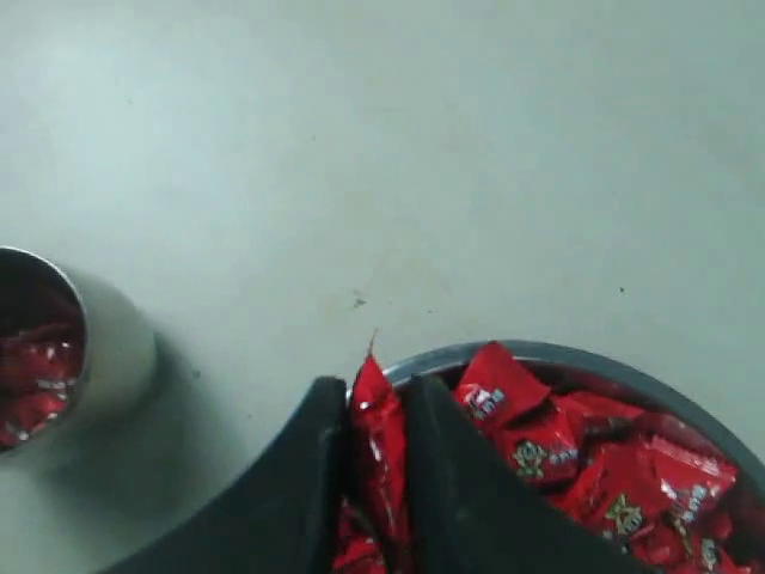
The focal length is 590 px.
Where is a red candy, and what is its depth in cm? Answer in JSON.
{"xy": [497, 391], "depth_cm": 21.6}
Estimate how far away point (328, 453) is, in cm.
8.6
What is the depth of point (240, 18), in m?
0.304
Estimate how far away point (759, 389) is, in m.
0.267
